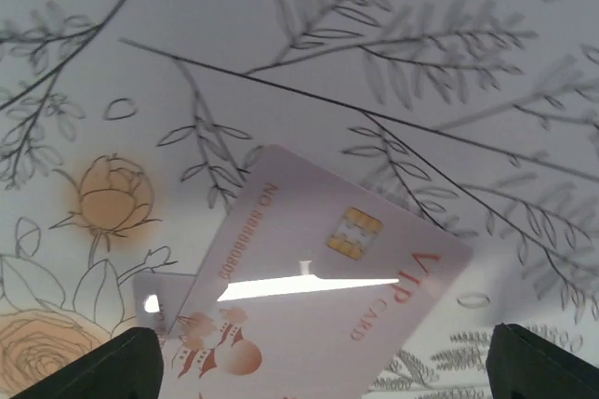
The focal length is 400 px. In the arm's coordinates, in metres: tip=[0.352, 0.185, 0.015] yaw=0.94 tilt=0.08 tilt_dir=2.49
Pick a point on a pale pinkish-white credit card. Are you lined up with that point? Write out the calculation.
Pale pinkish-white credit card: pixel (279, 352)
Going straight down, the gripper lands at: (329, 329)
Error right in the image ≈ -0.013 m
Error up in the image ≈ -0.007 m
Image right, in the arm's axes = (cos(yaw), sin(yaw)) = (cos(0.94), sin(0.94)) = (0.590, 0.808)
Image up, in the arm's axes = (-sin(yaw), cos(yaw)) = (-0.808, 0.590)
Move = error right * image right + error up * image up = -0.013 * (0.590, 0.808) + (-0.007) * (-0.808, 0.590) = (-0.002, -0.015) m
Target = tip + move = (0.352, 0.185) + (-0.002, -0.015) = (0.350, 0.170) m
Length of the move = sqrt((-0.002)^2 + (-0.015)^2) = 0.015 m
Lined up (within 0.02 m)? 0.015 < 0.02, so yes
